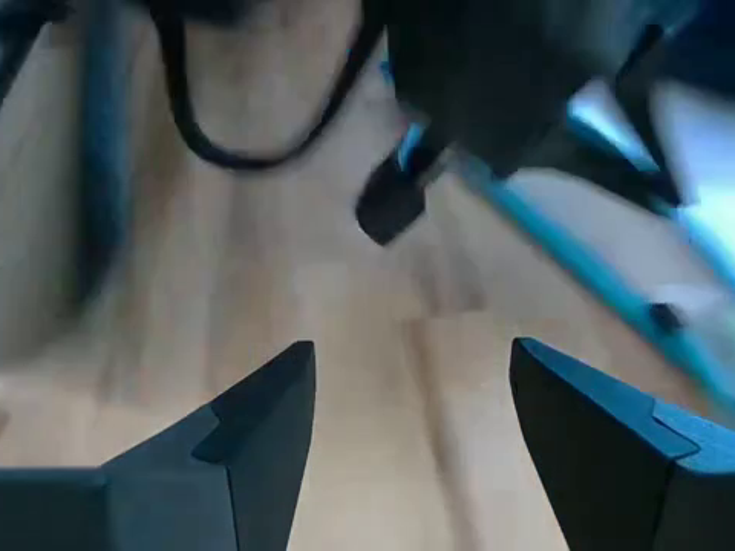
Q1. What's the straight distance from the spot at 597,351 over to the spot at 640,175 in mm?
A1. ~81 millimetres

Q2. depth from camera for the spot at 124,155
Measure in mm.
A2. ~305 millimetres

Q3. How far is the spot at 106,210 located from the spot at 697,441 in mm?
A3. ~289 millimetres

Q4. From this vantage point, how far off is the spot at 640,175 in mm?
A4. ~184 millimetres

